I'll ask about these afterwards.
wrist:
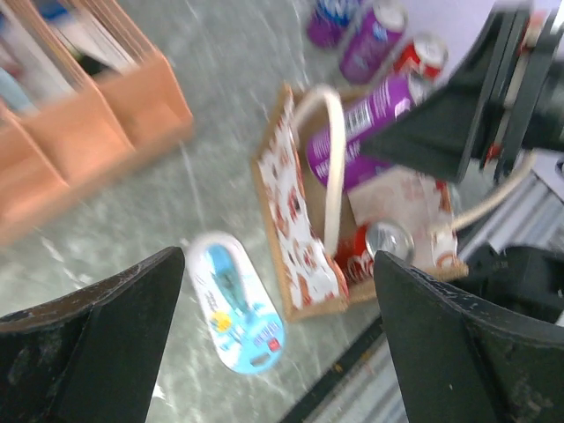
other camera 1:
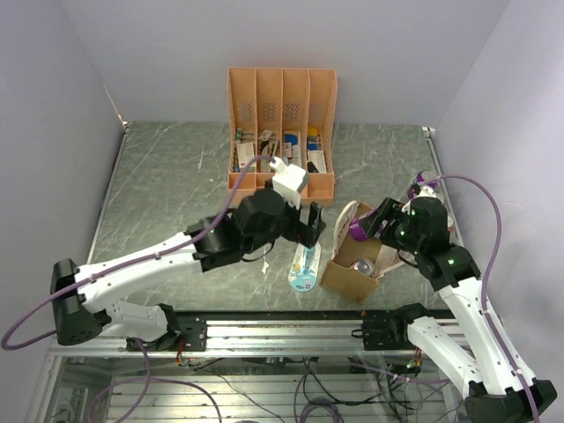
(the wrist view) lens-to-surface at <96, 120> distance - 40 cm
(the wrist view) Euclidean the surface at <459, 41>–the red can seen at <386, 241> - 42 cm
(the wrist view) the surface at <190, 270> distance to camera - 40 cm
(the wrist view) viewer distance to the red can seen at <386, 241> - 35 cm
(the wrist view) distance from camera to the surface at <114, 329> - 9 cm
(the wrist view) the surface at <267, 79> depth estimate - 52 cm
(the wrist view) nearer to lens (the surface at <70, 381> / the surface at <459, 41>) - The surface at <70, 381>
